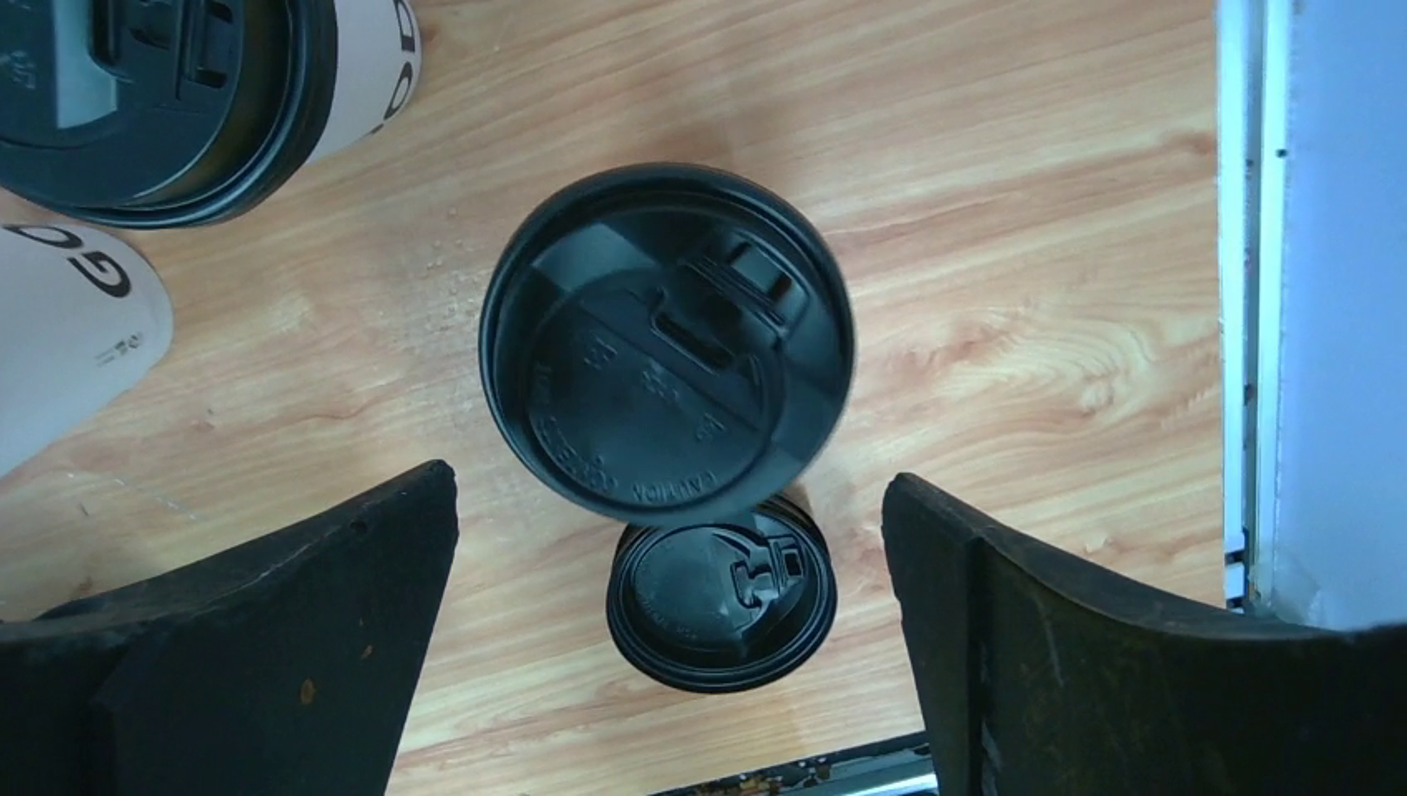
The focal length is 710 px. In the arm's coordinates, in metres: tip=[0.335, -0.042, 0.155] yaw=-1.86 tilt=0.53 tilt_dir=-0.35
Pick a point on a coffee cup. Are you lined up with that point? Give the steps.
Coffee cup: pixel (178, 98)
Spot straight below the gripper: (668, 441)
Gap right in the image ≈ -0.091 m
Gap up in the image ≈ 0.076 m
Image right, in the arm's axes = (cos(yaw), sin(yaw)) = (cos(-1.86), sin(-1.86)) = (-0.285, -0.958)
Image up, in the arm's axes = (-sin(yaw), cos(yaw)) = (0.958, -0.285)
Move = gap right × image right + gap up × image up = -0.091 × (-0.285, -0.958) + 0.076 × (0.958, -0.285) = (0.099, 0.066) m
Target = tip + move = (0.335, -0.042) + (0.099, 0.066) = (0.434, 0.024) m
Distance to move = √(0.099² + 0.066²) = 0.119 m
Lined up (within 0.02 m)? 0.119 ≥ 0.02, so no
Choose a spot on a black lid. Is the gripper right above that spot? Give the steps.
Black lid: pixel (666, 335)
Spot straight below the gripper: (668, 441)
Gap right in the image ≈ 0.001 m
Gap up in the image ≈ 0.026 m
Image right, in the arm's axes = (cos(yaw), sin(yaw)) = (cos(-1.86), sin(-1.86)) = (-0.285, -0.958)
Image up, in the arm's axes = (-sin(yaw), cos(yaw)) = (0.958, -0.285)
Move = gap right × image right + gap up × image up = 0.001 × (-0.285, -0.958) + 0.026 × (0.958, -0.285) = (0.025, -0.008) m
Target = tip + move = (0.335, -0.042) + (0.025, -0.008) = (0.360, -0.050) m
Distance to move = √(0.025² + (-0.008)²) = 0.026 m
Lined up (within 0.02 m)? 0.026 ≥ 0.02, so no
